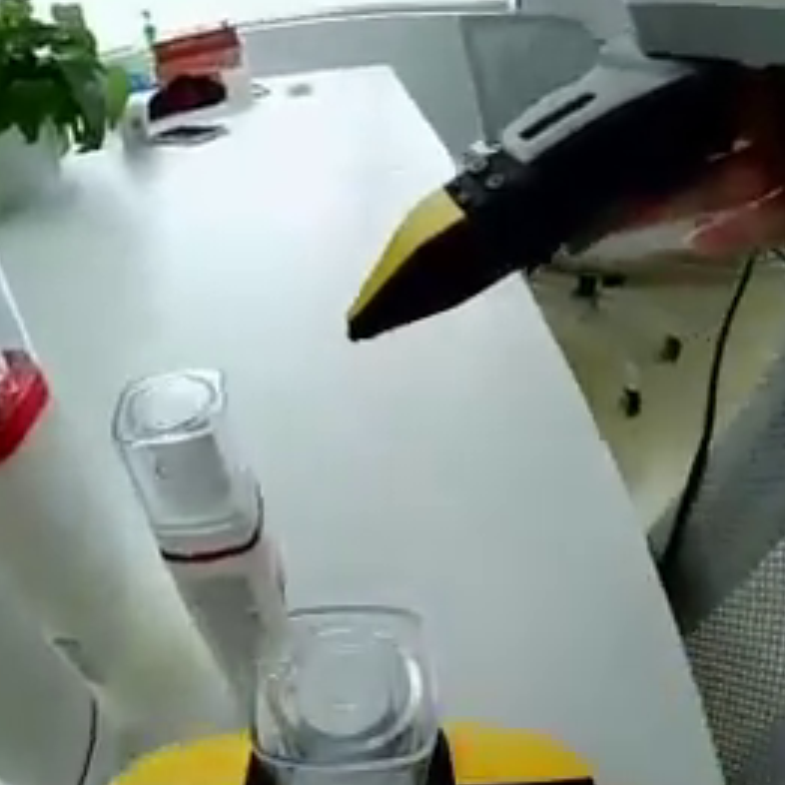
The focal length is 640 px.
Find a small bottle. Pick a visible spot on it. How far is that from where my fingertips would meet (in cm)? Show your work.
Where the fingertips would meet: pixel (313, 684), depth ≈ 12.4 cm
Small bottle: pixel (202, 498), depth ≈ 15.2 cm
Ahead = object depth - fingertip depth = 15.2 - 12.4 = 2.8 cm
Right of the fingertips ≈ -2.8 cm
Down from the fingertips ≈ -3.6 cm
Total distance = √(ahead² + right² + down²) = √(2.8² + (-2.8)² + (-3.6)²) = 5.4 cm
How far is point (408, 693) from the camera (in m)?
0.090
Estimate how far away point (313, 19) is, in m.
1.867
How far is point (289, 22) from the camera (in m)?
1.869
